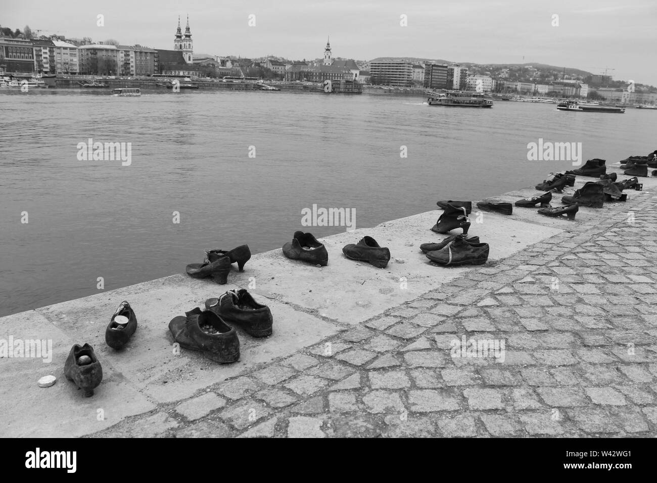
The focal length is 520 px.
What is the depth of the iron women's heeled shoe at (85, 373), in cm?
332.6
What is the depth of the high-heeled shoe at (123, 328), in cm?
398.0
